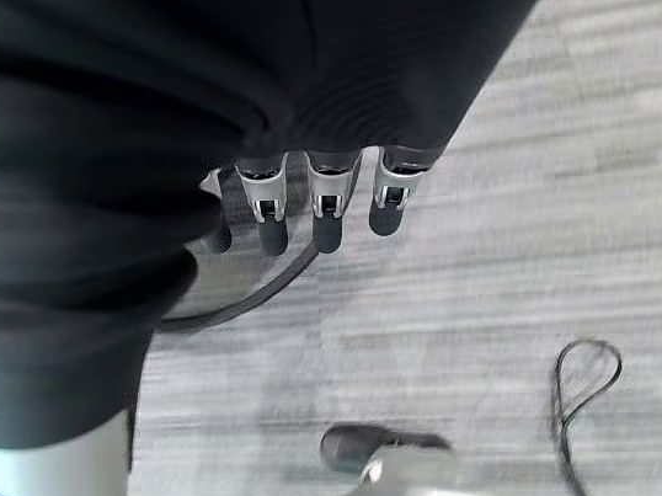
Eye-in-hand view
Q1. Next, the distance between the point at column 267, row 352 and the point at column 99, row 312. [mm]
A1. 608 millimetres

Q2. At what distance from the camera does the point at column 524, row 273 appear in mm?
A2. 621 millimetres

Q3. 38 millimetres: is the point at column 468, row 48 farther than that from the camera? (yes/no)
A3. yes

Q4. what depth is the point at column 544, row 400 at
[mm]
A4. 587 millimetres

